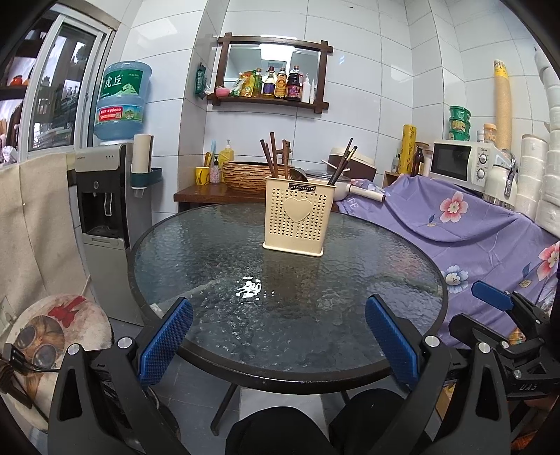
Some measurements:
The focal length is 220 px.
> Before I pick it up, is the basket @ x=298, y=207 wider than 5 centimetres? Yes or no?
yes
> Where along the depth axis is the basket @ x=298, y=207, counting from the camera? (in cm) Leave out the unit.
42.9
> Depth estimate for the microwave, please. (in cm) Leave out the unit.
82.1
